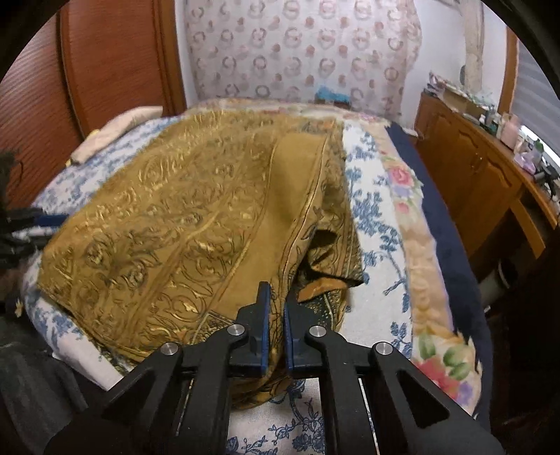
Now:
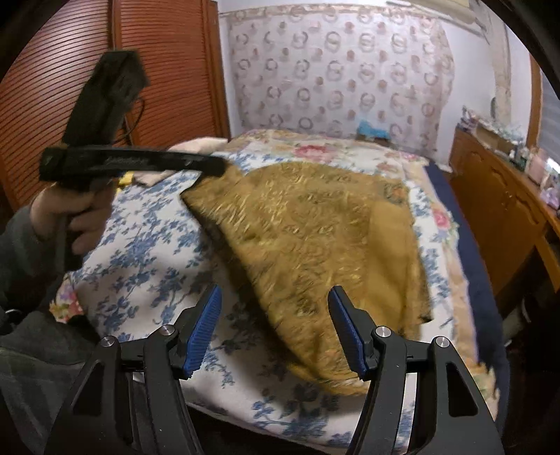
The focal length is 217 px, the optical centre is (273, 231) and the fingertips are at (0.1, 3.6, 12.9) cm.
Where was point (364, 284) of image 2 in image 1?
[256, 223]
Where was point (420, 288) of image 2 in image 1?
[334, 230]
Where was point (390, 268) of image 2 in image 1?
[286, 201]
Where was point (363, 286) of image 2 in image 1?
[254, 226]
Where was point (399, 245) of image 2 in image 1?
[302, 174]
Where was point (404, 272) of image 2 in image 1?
[300, 203]
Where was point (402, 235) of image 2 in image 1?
[308, 162]
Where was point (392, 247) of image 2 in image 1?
[293, 177]
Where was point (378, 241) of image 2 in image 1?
[279, 173]
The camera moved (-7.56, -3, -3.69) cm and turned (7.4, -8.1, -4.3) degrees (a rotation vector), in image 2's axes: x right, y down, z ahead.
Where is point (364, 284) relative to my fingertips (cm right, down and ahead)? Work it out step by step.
Same point in image 1: (256, 223)
Lens distortion: too large to triangulate
Depth ~ 17.8 cm
Right of the camera ~ 8.2 cm
Down from the camera ~ 4.7 cm
Offset = (right, down, depth) - fingertips = (8.2, 4.7, 17.8) - (0.1, 3.6, 12.9) = (8.1, 1.1, 4.9) cm
Between the fingers? no
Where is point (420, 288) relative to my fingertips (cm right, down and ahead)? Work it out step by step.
Same point in image 1: (334, 230)
Lens distortion: too large to triangulate
Depth ~ 15.7 cm
Right of the camera ~ 13.3 cm
Down from the camera ~ 5.1 cm
Offset = (right, down, depth) - fingertips = (13.3, 5.1, 15.7) - (0.1, 3.6, 12.9) = (13.2, 1.5, 2.8) cm
Between the fingers? no
